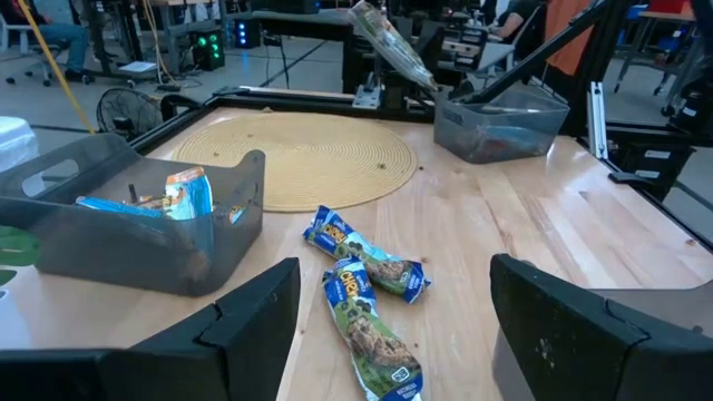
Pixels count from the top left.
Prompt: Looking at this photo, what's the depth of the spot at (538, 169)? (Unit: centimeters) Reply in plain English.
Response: The depth of the spot at (538, 169) is 55.9cm.

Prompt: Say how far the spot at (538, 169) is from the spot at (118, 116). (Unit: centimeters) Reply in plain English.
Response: Measured in 3D, the distance from the spot at (538, 169) to the spot at (118, 116) is 196.1cm.

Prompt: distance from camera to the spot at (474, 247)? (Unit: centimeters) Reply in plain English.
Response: In this image, the depth of the spot at (474, 247) is roughly 37.9cm.

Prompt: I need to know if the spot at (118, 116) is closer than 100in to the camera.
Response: Yep

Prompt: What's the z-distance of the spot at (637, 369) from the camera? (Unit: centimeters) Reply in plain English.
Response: From where the picture was taken, the spot at (637, 369) is about 5.7cm away.

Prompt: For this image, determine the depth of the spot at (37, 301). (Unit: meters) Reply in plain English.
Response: Measured from the camera, the spot at (37, 301) is 0.287m away.

